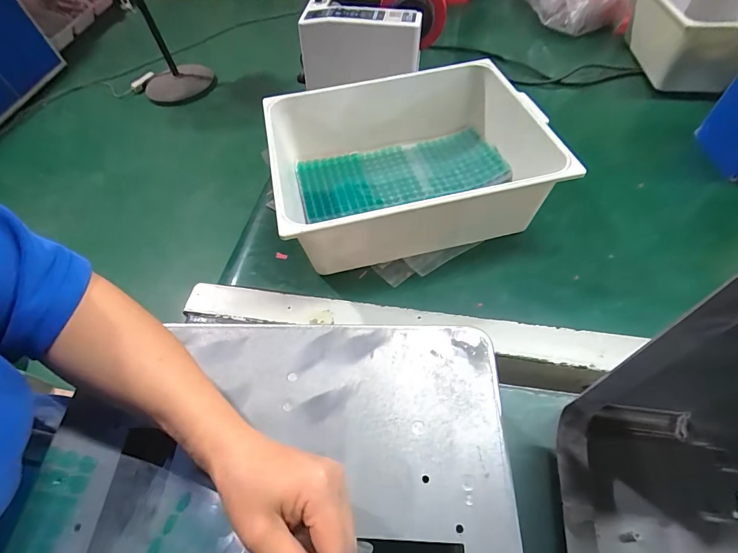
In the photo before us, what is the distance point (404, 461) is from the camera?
276 millimetres

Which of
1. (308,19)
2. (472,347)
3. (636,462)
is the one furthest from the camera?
(308,19)

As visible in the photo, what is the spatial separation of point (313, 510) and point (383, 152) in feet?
1.79

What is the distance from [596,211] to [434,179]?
24.0 centimetres

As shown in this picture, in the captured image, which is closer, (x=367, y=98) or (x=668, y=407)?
(x=668, y=407)

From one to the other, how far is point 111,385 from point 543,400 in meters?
0.41

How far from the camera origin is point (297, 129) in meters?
0.60

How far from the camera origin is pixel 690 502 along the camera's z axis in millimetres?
349

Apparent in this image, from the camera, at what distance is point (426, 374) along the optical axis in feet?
1.01

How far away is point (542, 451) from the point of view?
39.7 centimetres

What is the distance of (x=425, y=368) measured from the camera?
1.014ft

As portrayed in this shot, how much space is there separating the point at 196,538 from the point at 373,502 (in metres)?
0.11

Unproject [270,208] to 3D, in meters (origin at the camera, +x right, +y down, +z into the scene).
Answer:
(-0.157, -0.108, 0.611)

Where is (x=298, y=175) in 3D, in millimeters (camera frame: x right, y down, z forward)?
(-112, -160, 609)

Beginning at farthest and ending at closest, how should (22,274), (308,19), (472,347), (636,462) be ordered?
(308,19)
(636,462)
(472,347)
(22,274)

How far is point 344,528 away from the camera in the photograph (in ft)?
0.68

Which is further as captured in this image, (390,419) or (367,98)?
(367,98)

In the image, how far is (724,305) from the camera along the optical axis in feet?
0.62

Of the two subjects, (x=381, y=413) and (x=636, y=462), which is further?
(x=636, y=462)

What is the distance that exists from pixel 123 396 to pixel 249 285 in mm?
274

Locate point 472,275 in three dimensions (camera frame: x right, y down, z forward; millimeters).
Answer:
(136, -2, 506)

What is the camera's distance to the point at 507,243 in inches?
21.25

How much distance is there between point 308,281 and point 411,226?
0.16 metres
